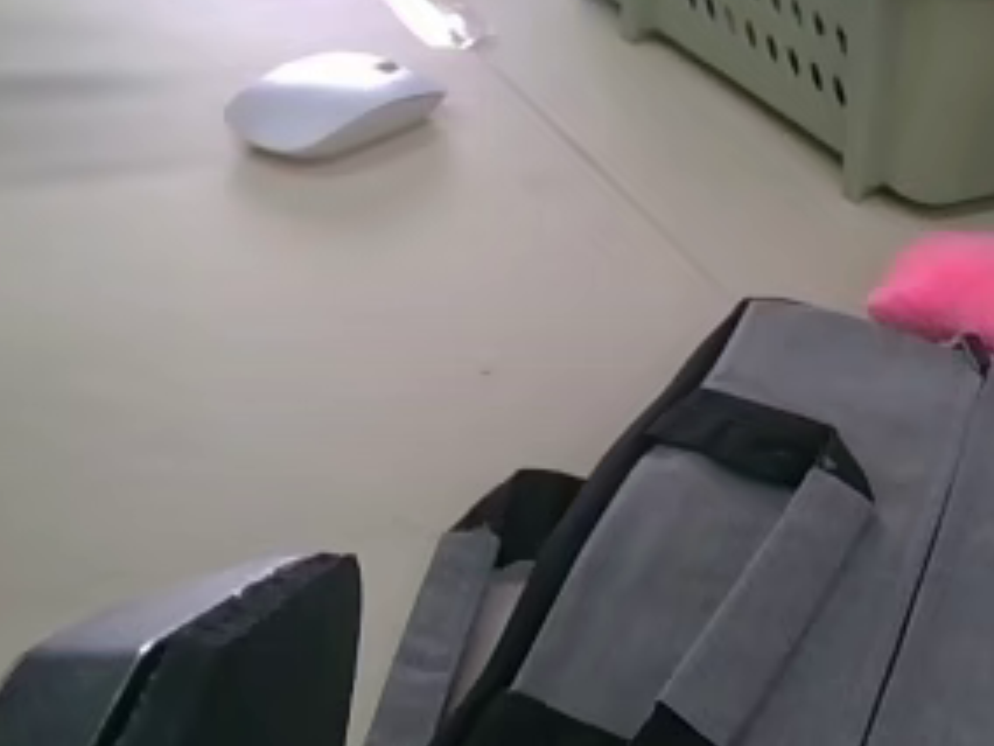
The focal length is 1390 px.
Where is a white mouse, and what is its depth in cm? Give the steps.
Position in the image: (334, 103)
Edges: (238, 134), (417, 74)
Size in pixels = √((417 - 238)² + (134 - 74)²) = 189 px
Actual size ≈ 8.6 cm
Distance = focal length × actual size / size in pixels = 1390 × 8.6 / 189 = 63.2 cm
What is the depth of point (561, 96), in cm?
68.4
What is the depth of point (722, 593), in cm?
35.1
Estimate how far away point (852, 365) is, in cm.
46.2
